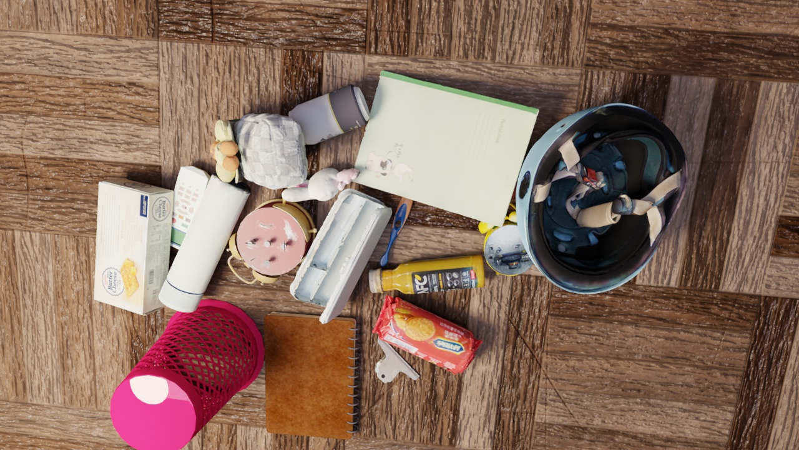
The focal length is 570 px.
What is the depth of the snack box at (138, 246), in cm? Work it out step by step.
Endpoints: (136, 181), (128, 310)
Actual size ≈ 21.4 cm
Size in pixels = √((136 − 128)² + (310 − 181)²) = 129 px
Distance from the camera = focal length × actual size / size in pixels = 570 × 21.4 / 129 = 94.6 cm
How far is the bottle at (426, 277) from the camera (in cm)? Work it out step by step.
Endpoints: (368, 282), (484, 270)
Actual size ≈ 18.9 cm
Size in pixels = √((484 − 368)² + (282 − 270)²) = 117 px
Distance from the camera = focal length × actual size / size in pixels = 570 × 18.9 / 117 = 92.1 cm
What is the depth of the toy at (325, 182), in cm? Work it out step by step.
Endpoints: (292, 201), (354, 168)
Actual size ≈ 11.1 cm
Size in pixels = √((354 − 292)² + (201 − 168)²) = 70 px
Distance from the camera = focal length × actual size / size in pixels = 570 × 11.1 / 70 = 90.4 cm
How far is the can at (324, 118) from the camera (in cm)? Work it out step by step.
Endpoints: (288, 116), (360, 89)
Actual size ≈ 11.9 cm
Size in pixels = √((360 − 288)² + (116 − 89)²) = 77 px
Distance from the camera = focal length × actual size / size in pixels = 570 × 11.9 / 77 = 88.1 cm
